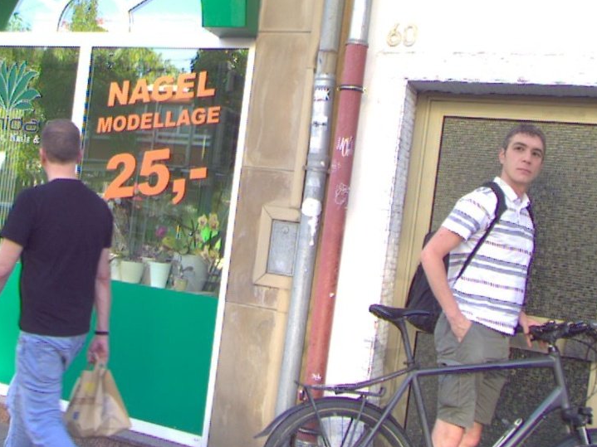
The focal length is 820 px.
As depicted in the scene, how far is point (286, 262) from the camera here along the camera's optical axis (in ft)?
14.5

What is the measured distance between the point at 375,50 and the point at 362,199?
29.7 inches

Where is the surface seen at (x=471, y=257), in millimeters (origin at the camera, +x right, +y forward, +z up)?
(774, 3912, -152)

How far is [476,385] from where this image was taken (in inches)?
147

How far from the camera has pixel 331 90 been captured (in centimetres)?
430

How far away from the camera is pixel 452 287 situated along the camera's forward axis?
3805 millimetres

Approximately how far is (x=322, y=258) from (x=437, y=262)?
77 centimetres

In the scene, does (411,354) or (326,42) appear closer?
(411,354)

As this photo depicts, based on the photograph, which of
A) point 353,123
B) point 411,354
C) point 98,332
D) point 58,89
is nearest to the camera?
point 98,332

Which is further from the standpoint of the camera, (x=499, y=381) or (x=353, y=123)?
(x=353, y=123)

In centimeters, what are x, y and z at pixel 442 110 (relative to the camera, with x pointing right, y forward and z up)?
(74, 451, 58)

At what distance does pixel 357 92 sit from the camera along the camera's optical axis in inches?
168

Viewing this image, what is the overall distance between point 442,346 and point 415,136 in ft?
3.92

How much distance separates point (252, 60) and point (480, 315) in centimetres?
186

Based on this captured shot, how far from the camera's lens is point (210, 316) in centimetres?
461

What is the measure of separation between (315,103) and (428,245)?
0.95 m

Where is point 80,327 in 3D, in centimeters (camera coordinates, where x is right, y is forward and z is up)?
(-91, 333, -42)

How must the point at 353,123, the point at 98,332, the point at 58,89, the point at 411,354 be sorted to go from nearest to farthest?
the point at 98,332, the point at 411,354, the point at 353,123, the point at 58,89

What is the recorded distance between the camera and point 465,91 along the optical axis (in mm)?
4363

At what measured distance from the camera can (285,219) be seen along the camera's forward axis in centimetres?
439

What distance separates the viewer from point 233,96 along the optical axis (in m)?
10.8

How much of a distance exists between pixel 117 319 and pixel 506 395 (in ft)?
6.18
